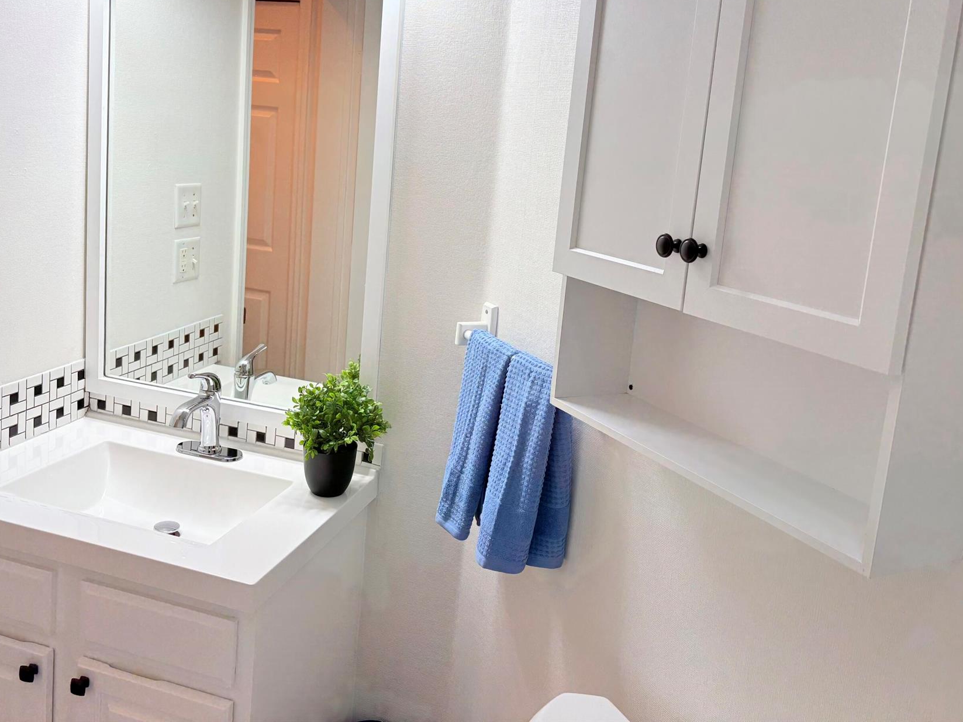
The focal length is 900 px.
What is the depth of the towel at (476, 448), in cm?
178.7
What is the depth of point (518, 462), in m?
1.592
